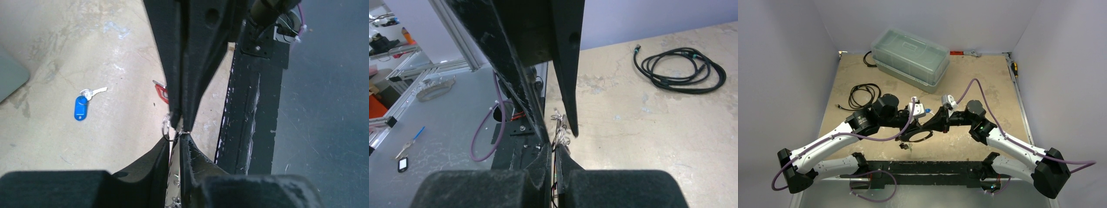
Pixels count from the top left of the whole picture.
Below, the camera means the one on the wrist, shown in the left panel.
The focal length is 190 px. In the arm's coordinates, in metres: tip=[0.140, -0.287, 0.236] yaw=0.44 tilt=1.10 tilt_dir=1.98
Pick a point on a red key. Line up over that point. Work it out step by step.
Red key: at (160, 92)
Spot straight below the gripper: (176, 146)
Error right in the image ≈ -0.034 m
Error up in the image ≈ 0.111 m
Image right, in the arm's axes = (cos(yaw), sin(yaw)) = (cos(0.44), sin(0.44)) = (0.905, 0.426)
Image up, in the arm's axes = (-sin(yaw), cos(yaw)) = (-0.426, 0.905)
Move = error right · image right + error up · image up = -0.034 · (0.905, 0.426) + 0.111 · (-0.426, 0.905) = (-0.078, 0.086) m
New position = tip + move = (0.140, -0.287) + (-0.078, 0.086) = (0.062, -0.201) m
Distance to move = √((-0.078)² + 0.086²) = 0.116 m
Lined up before the move (within 0.02 m)? 0.116 ≥ 0.02, so no
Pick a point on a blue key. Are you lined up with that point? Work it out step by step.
Blue key: at (81, 106)
Spot straight below the gripper: (176, 146)
Error right in the image ≈ -0.182 m
Error up in the image ≈ 0.075 m
Image right, in the arm's axes = (cos(yaw), sin(yaw)) = (cos(0.44), sin(0.44)) = (0.905, 0.426)
Image up, in the arm's axes = (-sin(yaw), cos(yaw)) = (-0.426, 0.905)
Move = error right · image right + error up · image up = -0.182 · (0.905, 0.426) + 0.075 · (-0.426, 0.905) = (-0.197, -0.010) m
New position = tip + move = (0.140, -0.287) + (-0.197, -0.010) = (-0.057, -0.297) m
Distance to move = √((-0.197)² + (-0.010)²) = 0.197 m
Lined up (within 0.02 m)? 0.197 ≥ 0.02, so no
